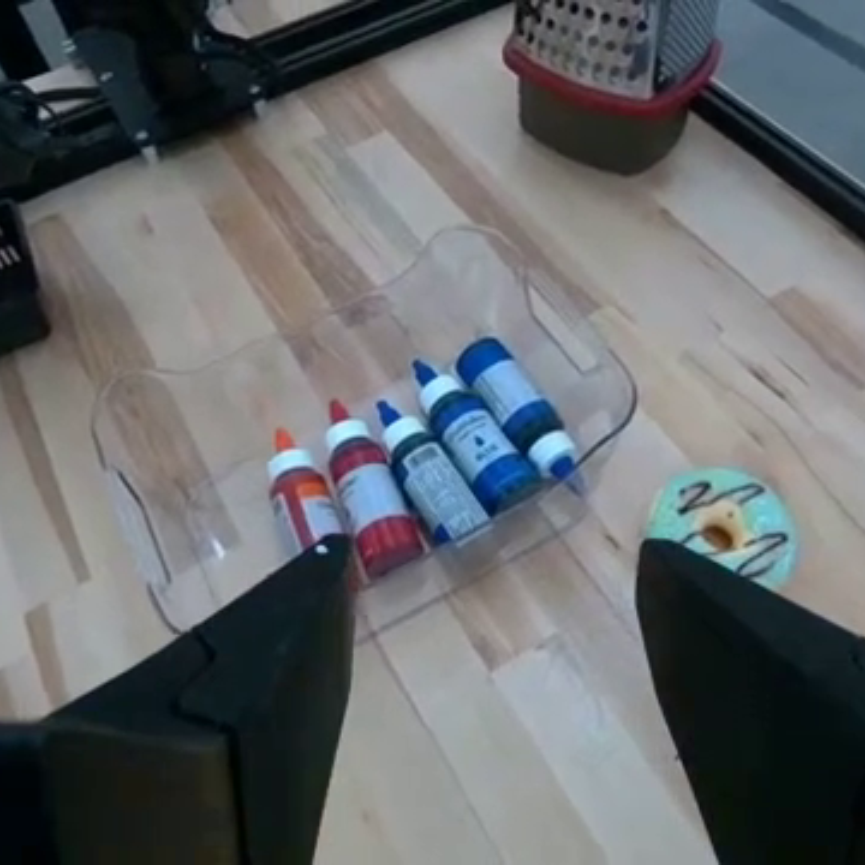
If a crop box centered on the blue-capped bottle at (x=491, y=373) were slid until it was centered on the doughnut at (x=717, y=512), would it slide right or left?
right
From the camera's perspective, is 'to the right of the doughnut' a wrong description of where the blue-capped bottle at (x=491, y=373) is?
yes
